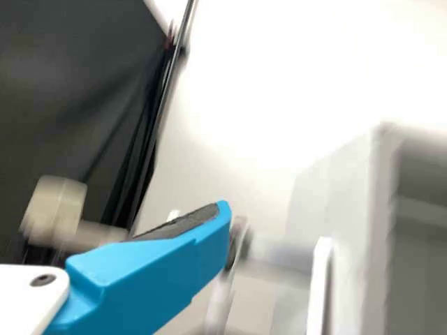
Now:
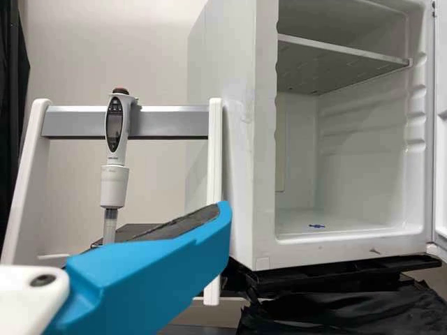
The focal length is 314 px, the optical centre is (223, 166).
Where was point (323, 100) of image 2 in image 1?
[435, 253]
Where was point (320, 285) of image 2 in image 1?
out of view
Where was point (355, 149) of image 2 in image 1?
out of view
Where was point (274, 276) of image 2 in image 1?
out of view
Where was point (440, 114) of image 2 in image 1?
out of view
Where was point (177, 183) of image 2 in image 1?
[261, 295]
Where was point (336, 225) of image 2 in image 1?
out of view
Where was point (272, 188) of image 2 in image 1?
out of view
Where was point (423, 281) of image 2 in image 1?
out of view
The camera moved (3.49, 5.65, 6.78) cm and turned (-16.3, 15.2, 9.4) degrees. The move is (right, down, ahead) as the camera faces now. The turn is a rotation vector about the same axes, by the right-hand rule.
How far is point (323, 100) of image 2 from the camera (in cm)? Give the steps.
Match in image 1: (435, 253)
Lens distortion: small
With the camera's turn undone = (435, 253) rotated by (16.3, -15.2, -9.4) degrees = (330, 132)
Parallax in y = 132 - 100 = 32 px
Pixels from centre = 132 - 166 = -34 px
Depth = (focal length * move down - pixels from centre * move ahead) / parallax = (314 * 5.65 - (-34) * 6.78) / 32 = (1774.1 - (-230.52)) / 32 = 2004.62 / 32 = 62.6 cm
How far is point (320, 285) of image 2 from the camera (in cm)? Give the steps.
Match in image 1: out of view, so can't triangulate
Depth ≈ 42.5 cm
